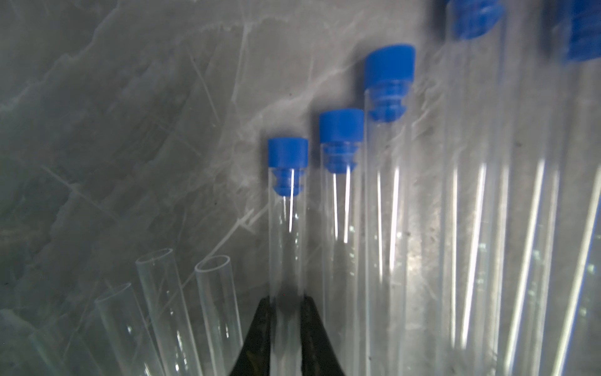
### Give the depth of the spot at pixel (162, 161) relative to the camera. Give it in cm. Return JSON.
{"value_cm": 9.8}

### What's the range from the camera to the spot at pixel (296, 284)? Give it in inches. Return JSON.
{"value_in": 3.7}

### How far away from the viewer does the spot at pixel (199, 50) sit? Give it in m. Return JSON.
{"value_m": 0.089}

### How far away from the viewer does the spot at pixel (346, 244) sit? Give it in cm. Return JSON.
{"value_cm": 8.8}

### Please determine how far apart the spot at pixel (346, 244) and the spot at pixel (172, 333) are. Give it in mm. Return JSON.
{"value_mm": 101}

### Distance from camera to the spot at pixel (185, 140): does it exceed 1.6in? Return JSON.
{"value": true}

